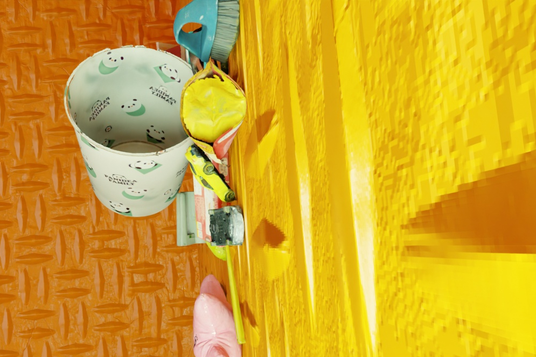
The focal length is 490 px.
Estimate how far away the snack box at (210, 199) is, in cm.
80.5
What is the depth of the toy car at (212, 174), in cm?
67.9
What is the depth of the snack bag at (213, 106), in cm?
62.9
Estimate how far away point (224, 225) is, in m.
0.658
